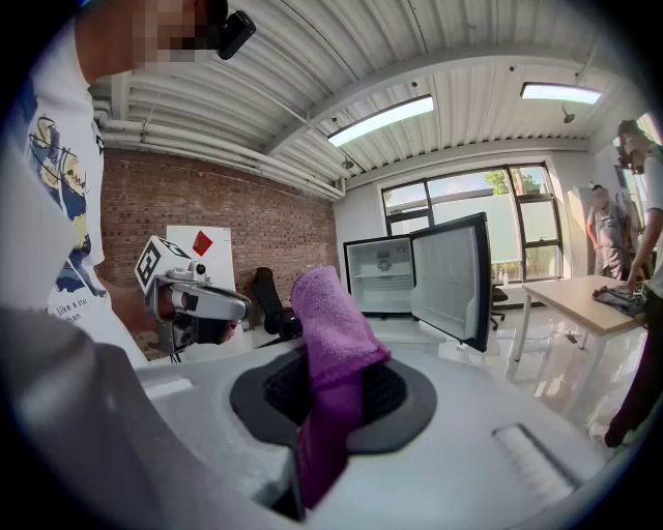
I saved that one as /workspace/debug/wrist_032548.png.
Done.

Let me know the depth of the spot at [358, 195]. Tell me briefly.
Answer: Around 313 centimetres.
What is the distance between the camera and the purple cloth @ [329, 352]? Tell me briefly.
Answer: Around 8 centimetres.
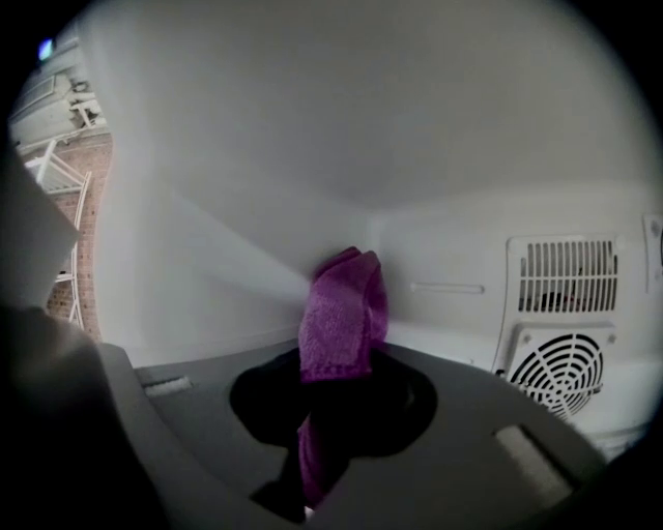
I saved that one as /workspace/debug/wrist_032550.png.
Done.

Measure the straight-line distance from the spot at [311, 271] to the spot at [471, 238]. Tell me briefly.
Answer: Roughly 12 centimetres in a straight line.
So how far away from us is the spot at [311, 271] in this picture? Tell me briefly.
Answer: Depth: 13 centimetres.
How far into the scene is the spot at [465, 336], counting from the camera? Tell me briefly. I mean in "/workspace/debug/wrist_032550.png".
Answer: That's 9 centimetres.
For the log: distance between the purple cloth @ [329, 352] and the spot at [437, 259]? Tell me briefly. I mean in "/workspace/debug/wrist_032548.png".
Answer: About 65 centimetres apart.
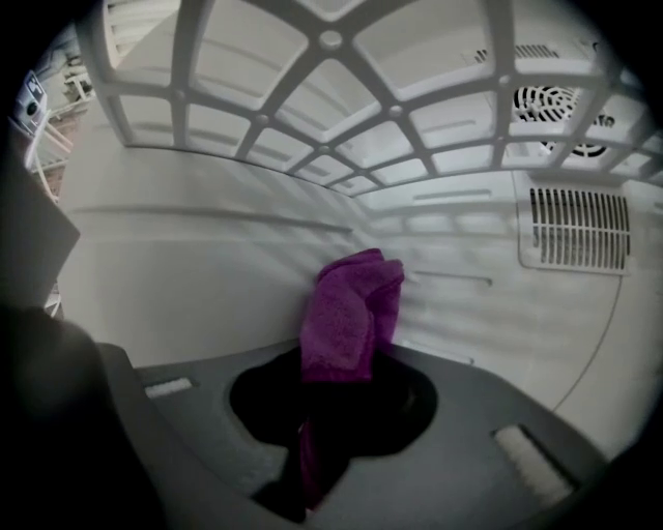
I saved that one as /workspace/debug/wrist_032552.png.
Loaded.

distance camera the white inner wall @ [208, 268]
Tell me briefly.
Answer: Approximately 6 centimetres.
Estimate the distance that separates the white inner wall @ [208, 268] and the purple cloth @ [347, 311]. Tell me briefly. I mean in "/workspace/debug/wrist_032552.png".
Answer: Approximately 7 centimetres.
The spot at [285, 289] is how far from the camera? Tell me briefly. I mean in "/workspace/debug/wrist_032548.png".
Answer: I'd say 229 centimetres.
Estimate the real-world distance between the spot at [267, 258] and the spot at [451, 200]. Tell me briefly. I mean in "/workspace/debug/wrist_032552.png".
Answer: Just about 13 centimetres.
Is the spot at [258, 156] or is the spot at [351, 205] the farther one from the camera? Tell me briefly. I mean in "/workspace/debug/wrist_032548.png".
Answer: The spot at [351, 205] is more distant.
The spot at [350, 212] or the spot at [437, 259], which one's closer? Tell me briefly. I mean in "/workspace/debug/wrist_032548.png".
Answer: Looks like the spot at [437, 259].
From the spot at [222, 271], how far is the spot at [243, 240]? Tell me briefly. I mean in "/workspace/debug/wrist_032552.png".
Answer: ~2 centimetres
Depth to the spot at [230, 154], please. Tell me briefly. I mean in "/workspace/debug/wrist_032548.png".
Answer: 137 centimetres, roughly.
